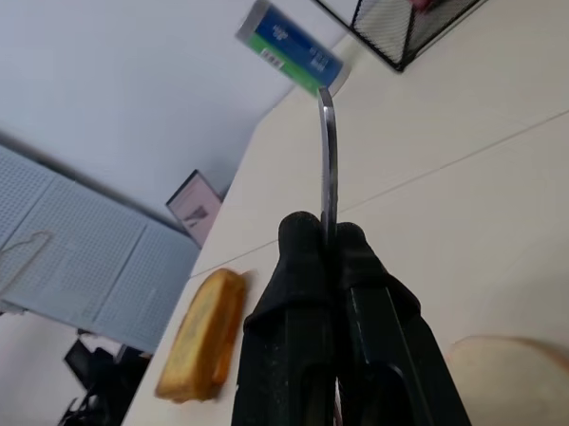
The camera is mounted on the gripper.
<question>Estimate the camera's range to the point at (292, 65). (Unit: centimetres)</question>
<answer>47.2 cm.</answer>
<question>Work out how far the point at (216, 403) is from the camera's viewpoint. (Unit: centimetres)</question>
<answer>32.7 cm.</answer>
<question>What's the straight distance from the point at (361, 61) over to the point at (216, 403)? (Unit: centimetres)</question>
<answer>41.9 cm.</answer>
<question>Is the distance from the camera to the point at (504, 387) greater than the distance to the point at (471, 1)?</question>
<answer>No.</answer>
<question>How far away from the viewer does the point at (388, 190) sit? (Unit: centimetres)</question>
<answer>27.3 cm.</answer>
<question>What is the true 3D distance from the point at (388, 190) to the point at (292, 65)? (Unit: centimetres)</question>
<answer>27.0 cm.</answer>
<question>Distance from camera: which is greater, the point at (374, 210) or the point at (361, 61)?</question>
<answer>The point at (361, 61).</answer>
